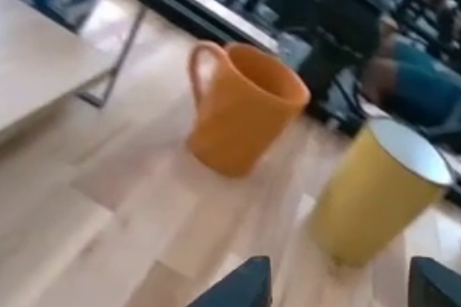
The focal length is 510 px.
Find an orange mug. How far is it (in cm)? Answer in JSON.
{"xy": [254, 95], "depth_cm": 42.7}
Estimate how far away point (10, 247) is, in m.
0.302
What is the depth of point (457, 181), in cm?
77.8
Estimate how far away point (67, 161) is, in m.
0.380
